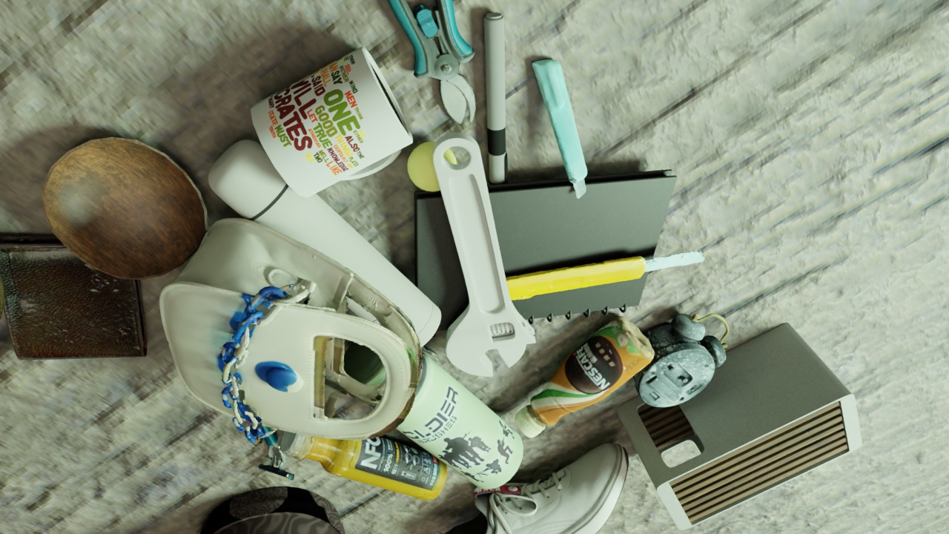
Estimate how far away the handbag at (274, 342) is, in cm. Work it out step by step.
Edges: (161, 291), (409, 407)
Actual size across the line of sight ≈ 21.9 cm
Size in the image = √((409 - 161)² + (407 - 291)²) = 274 px
Focal length ≈ 680 px
Distance from the camera = focal length × actual size / size in the image = 680 × 21.9 / 274 = 54.4 cm
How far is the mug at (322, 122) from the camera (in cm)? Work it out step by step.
Edges: (270, 162), (393, 96)
Actual size across the line of sight ≈ 10.3 cm
Size in the image = √((393 - 270)² + (162 - 96)²) = 140 px
Distance from the camera = focal length × actual size / size in the image = 680 × 10.3 / 140 = 50.0 cm
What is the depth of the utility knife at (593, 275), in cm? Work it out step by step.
Edges: (508, 290), (704, 256)
Actual size across the line of sight ≈ 18.7 cm
Size in the image = √((704 - 508)² + (290 - 256)²) = 199 px
Distance from the camera = focal length × actual size / size in the image = 680 × 18.7 / 199 = 63.9 cm
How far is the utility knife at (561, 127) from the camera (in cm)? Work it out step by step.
Edges: (544, 59), (586, 190)
Actual size across the line of sight ≈ 11.3 cm
Size in the image = √((586 - 544)² + (190 - 59)²) = 138 px
Distance from the camera = focal length × actual size / size in the image = 680 × 11.3 / 138 = 55.7 cm
